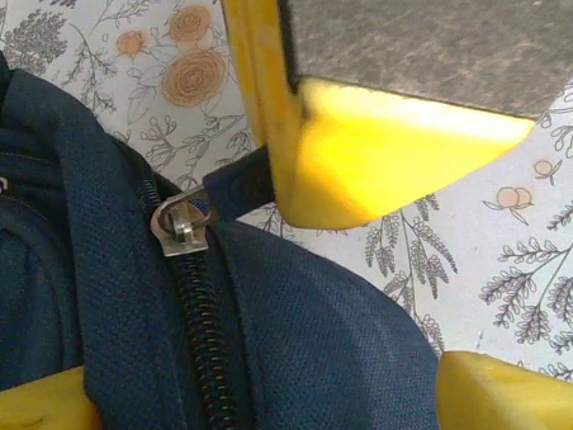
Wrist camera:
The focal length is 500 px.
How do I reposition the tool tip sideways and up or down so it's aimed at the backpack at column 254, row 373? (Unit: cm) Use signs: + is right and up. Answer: [-0.6, 0.0]
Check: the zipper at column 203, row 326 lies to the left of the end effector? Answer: Yep
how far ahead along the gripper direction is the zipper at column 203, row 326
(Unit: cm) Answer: 0.5
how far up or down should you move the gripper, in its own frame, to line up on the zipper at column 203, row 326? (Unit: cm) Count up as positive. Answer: 0.9
